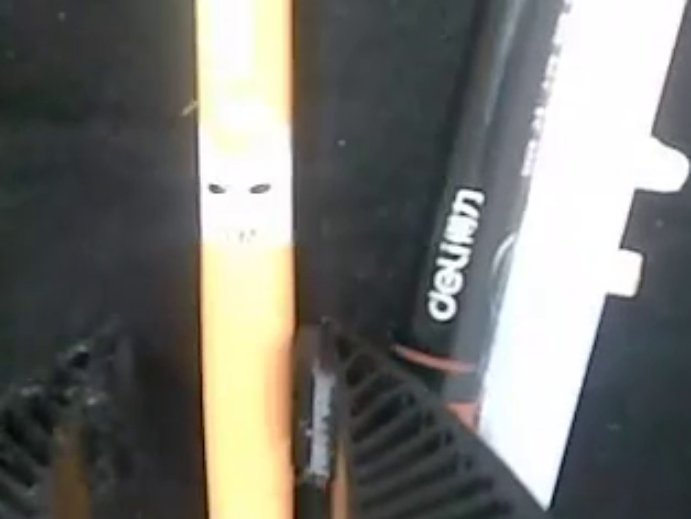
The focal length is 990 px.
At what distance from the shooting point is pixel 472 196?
0.126 metres

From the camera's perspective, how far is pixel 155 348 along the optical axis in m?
0.134

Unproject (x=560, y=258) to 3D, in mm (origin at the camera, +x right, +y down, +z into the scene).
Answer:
(27, 0, 127)

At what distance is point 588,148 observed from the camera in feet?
0.407

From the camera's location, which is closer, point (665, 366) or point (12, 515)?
point (12, 515)

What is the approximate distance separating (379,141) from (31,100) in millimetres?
45

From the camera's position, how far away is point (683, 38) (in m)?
0.126

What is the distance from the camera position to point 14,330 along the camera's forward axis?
0.429ft

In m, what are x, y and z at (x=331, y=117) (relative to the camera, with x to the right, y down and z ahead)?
(-0.002, -0.018, 0.126)

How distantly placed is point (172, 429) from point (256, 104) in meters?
0.048

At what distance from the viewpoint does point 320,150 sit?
128mm

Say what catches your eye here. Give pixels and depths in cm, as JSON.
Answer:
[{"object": "pen", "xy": [245, 159], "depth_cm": 12.0}]

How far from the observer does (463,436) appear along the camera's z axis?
4.40 inches

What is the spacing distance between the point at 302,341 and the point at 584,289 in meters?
0.036

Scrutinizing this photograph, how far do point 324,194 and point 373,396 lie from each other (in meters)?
0.028

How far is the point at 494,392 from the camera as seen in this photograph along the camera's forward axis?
13.1cm
